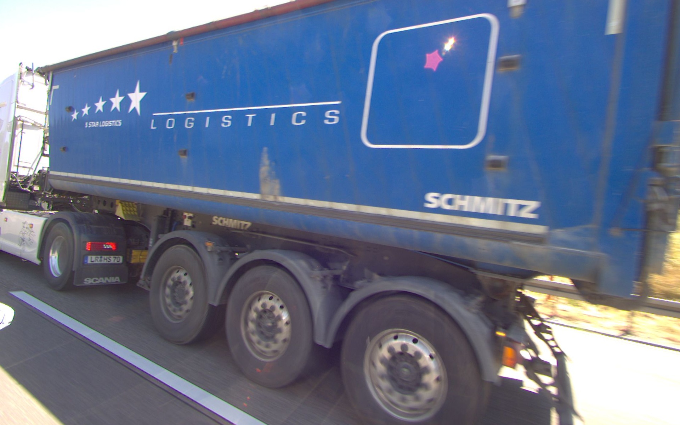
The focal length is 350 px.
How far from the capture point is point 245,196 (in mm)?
3236

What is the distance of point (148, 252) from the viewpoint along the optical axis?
4581 mm

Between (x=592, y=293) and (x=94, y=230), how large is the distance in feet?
19.4

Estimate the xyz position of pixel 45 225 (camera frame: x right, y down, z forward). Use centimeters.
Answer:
(-458, 5, 541)

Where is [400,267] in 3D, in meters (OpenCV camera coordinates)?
(0.49, 0.37, 2.94)

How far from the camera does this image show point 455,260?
8.29 feet

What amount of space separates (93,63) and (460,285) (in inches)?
245

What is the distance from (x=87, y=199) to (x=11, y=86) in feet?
12.7

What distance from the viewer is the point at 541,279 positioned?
2320mm

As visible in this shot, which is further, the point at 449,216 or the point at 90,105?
the point at 90,105

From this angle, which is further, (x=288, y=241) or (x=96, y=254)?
(x=96, y=254)

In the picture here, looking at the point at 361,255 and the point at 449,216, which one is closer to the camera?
the point at 449,216

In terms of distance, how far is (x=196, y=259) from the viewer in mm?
4074

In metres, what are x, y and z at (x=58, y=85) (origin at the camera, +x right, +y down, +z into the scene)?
(-5.41, -2.51, 6.68)

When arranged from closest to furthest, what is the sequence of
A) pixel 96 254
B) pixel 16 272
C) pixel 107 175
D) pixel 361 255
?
pixel 361 255 < pixel 107 175 < pixel 96 254 < pixel 16 272

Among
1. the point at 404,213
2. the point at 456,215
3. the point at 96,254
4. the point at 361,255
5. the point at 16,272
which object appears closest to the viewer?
the point at 456,215

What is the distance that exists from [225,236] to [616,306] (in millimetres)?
3664

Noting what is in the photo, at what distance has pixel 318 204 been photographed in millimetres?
2800

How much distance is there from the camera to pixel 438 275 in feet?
9.24

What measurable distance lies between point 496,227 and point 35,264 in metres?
6.71

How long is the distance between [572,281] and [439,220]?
34.9 inches

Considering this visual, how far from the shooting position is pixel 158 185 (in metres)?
3.99

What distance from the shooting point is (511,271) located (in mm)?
2399
